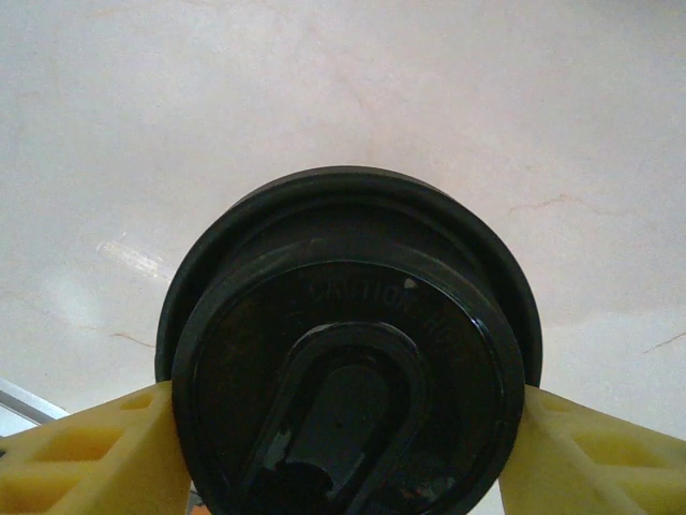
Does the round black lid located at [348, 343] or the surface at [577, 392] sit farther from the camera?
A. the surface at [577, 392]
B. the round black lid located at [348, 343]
A.
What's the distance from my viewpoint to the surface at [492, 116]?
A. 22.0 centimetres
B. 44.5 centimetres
A.
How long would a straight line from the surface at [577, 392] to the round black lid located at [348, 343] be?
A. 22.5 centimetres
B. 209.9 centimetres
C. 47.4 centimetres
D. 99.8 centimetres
A.
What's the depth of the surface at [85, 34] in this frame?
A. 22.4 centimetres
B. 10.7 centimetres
A.
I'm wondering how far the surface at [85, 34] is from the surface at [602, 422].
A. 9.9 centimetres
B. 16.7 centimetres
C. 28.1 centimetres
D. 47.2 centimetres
C.
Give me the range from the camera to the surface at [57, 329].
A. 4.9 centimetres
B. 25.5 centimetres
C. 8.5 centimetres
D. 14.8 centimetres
B.
